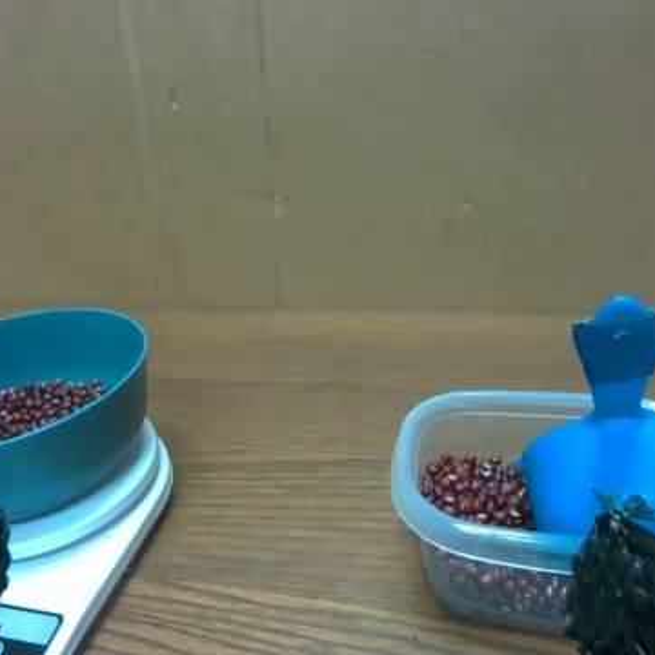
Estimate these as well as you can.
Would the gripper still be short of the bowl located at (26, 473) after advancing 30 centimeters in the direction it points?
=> no
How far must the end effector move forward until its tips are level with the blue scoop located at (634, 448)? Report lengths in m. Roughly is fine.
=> 0.13 meters
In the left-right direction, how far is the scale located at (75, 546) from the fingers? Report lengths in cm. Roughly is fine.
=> 12 centimeters left
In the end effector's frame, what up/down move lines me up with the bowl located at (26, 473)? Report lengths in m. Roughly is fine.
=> 0.12 meters down
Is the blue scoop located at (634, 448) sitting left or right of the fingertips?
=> right
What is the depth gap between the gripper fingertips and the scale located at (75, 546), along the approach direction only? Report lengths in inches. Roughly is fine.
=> 7 inches
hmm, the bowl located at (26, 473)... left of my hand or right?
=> left
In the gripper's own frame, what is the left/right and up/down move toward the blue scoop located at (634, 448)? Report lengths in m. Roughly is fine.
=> 0.14 meters right, then 0.07 meters down
